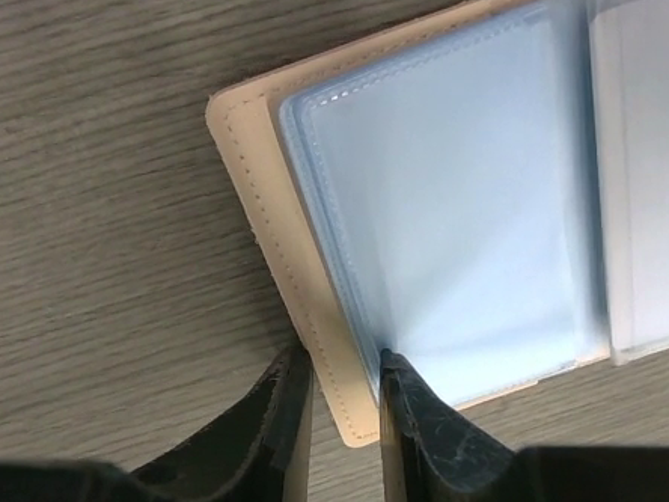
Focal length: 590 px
When you look at this photo, can you tell me which of the two, the surface at <6, 91> or the surface at <488, 243>, is positioned farther away from the camera that took it? -> The surface at <488, 243>
Could you estimate how far the surface at <398, 27> is from the camera? Measure in metres. -> 0.117 meters
Who is nearer to the camera, the surface at <36, 258> or the surface at <642, 454>? -> The surface at <642, 454>
What's the depth to the surface at <434, 427>? Measure in metres. -> 0.090 meters
Between the surface at <434, 427> and the surface at <662, 371>, what's the distance? Measure in metres. -> 0.120 meters
Determine the distance from the surface at <642, 454> to the surface at <398, 27>. Measure in metres. -> 0.100 meters
distance from camera to the surface at <662, 371>? Measure in metres. -> 0.175 meters
